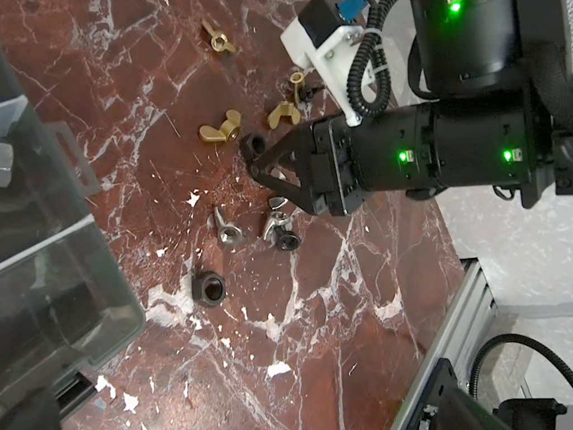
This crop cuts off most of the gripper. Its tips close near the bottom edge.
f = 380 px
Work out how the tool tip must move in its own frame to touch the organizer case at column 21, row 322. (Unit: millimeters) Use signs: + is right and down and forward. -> -132, 71, 105
